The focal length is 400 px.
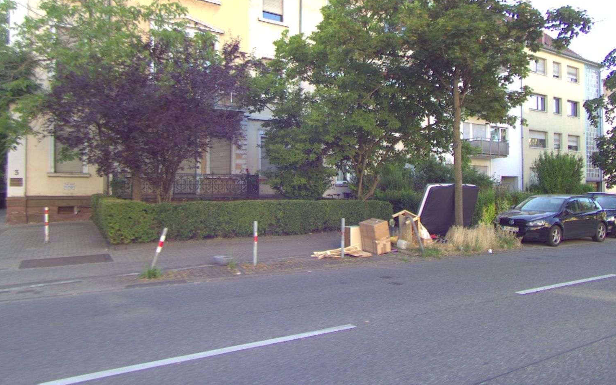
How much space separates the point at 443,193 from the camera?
1152 cm

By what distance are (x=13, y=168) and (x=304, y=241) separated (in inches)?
451

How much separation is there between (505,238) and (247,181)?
9806 millimetres

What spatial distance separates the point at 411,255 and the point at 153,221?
647 cm

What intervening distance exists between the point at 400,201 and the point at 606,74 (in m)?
15.2

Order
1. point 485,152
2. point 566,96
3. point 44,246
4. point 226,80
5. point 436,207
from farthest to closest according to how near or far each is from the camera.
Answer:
1. point 566,96
2. point 485,152
3. point 436,207
4. point 44,246
5. point 226,80

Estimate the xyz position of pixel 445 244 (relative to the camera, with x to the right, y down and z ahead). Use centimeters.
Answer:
(352, 129, 1061)

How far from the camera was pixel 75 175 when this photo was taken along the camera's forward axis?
51.0 feet

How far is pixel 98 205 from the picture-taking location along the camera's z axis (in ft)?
33.9

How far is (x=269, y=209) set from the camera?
1180 centimetres

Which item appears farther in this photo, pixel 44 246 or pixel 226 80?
pixel 44 246

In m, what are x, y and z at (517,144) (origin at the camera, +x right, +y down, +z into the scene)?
(15.52, -3.44, 30.52)

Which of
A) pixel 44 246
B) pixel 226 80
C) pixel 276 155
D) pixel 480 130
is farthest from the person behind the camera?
pixel 480 130

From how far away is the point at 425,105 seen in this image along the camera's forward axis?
1356cm

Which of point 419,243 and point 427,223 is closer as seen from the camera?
point 419,243

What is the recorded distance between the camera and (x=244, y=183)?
17011 mm

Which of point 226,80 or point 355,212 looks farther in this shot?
point 355,212

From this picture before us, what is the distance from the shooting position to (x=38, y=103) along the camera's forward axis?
935 centimetres

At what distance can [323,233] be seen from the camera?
13.0 m

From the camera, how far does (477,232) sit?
1124cm

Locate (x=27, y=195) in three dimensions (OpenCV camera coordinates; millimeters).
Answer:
(-10596, 105, 14640)

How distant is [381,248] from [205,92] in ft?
18.9

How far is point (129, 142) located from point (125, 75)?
1560mm
